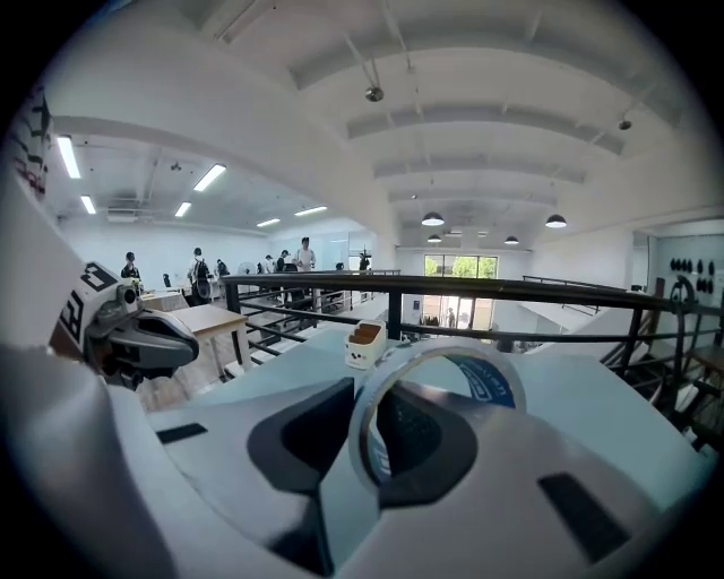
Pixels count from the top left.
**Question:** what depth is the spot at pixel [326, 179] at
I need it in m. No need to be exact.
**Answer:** approx. 2.61 metres

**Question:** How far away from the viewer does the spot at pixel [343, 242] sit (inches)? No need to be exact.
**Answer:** approx. 206 inches

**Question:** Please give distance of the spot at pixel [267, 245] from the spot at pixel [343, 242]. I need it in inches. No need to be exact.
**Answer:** approx. 125 inches

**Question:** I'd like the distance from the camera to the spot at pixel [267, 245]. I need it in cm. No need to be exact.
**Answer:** approx. 598 centimetres

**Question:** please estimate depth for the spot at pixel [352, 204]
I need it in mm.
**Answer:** approx. 3511 millimetres

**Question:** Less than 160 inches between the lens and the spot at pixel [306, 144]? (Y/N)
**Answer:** Y

